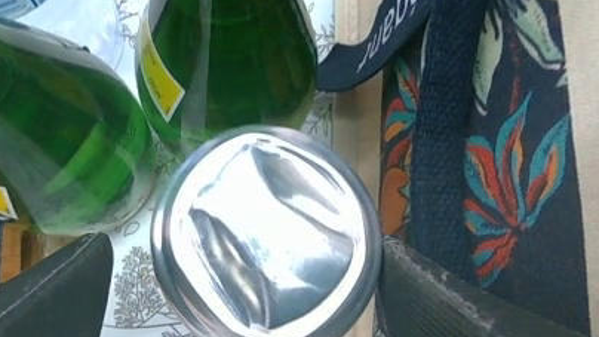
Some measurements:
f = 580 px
If the green bottle located at [34, 126] were pushed to the right in the image, would it end up nearer the photo's centre?

yes

Which gripper side, right or left, should face the green bottle located at [34, 126] for a sideways push, as the camera sees it?

left

